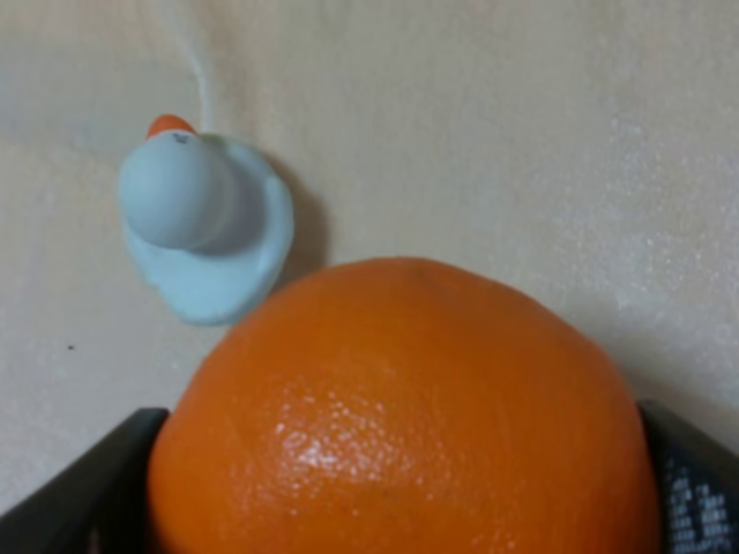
Q: If the camera were pointing due south, would the duck be west or east of the fruit at (401, 406)? Answer in JSON.
A: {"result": "east"}
Q: Discarding the one that sits higher in the picture, which of the duck or the fruit at (401, 406) is kept? Answer in JSON.
A: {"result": "the fruit"}
Q: In pixel coordinates, is x of the fruit at (401, 406) minus x of the duck positive or negative? Answer in JSON.
A: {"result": "positive"}
Q: If the fruit at (401, 406) and the duck were towed in a line straight toward the camera, would the fruit at (401, 406) be in front? Answer in JSON.
A: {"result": "yes"}
